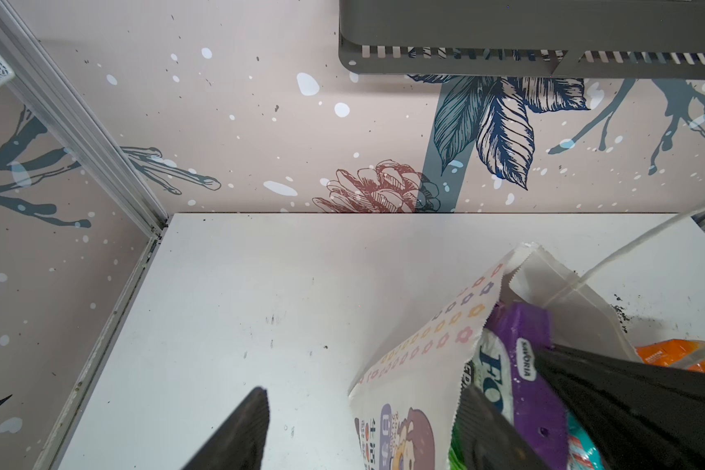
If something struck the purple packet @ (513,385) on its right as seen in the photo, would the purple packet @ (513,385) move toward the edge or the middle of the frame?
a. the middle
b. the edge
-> a.
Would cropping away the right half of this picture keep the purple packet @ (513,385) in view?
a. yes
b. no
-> b.
